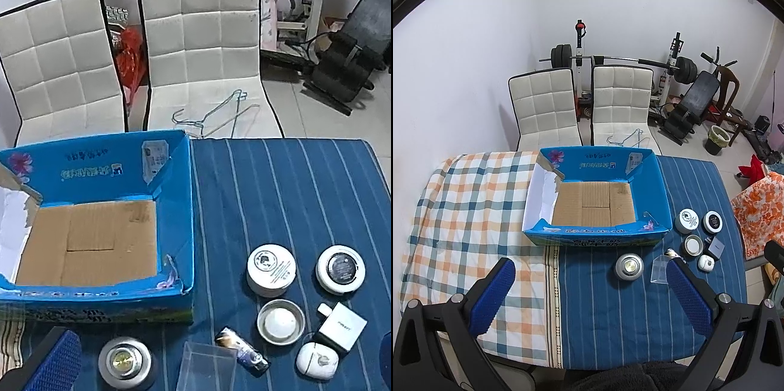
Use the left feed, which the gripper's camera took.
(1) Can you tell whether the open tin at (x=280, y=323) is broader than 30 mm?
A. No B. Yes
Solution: B
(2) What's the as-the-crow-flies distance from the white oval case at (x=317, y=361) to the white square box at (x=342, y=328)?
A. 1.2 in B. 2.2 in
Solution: B
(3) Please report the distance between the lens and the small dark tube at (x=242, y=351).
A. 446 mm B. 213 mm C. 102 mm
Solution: A
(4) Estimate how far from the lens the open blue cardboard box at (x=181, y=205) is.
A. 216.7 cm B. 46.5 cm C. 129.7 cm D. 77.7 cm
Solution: B
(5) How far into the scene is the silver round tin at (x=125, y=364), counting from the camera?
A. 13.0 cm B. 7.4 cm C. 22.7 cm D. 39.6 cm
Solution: D
